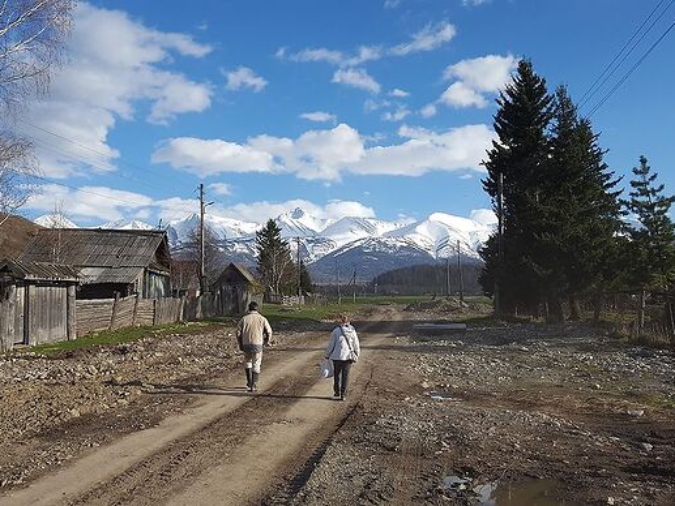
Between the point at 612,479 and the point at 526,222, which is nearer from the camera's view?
the point at 612,479

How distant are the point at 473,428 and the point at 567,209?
2617 cm

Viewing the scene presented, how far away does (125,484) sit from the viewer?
6.98m

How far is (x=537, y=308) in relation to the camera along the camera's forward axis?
40499mm

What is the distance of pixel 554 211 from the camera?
111 ft

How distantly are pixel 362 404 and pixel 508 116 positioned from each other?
3318 centimetres

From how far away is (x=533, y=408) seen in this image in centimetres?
1180

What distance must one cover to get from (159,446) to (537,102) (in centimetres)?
3687

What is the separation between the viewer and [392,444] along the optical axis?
29.3ft

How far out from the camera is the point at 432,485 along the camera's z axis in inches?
283

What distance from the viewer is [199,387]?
1367cm

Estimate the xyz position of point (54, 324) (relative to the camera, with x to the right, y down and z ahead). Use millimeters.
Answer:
(-10399, 2615, 23998)

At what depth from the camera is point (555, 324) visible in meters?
33.8

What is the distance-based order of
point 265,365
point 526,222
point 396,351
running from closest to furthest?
point 265,365 < point 396,351 < point 526,222

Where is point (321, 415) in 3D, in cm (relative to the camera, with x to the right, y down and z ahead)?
(-26, 268, 1103)

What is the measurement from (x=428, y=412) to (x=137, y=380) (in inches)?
265

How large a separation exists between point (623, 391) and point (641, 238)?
54.2 feet

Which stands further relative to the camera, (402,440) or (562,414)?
(562,414)

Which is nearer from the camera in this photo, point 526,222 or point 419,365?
point 419,365

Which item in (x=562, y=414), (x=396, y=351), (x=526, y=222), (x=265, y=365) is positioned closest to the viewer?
(x=562, y=414)

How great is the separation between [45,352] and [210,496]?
15662 millimetres

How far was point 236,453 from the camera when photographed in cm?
835

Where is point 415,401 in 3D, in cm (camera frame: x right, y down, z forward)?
(144, 275, 1252)
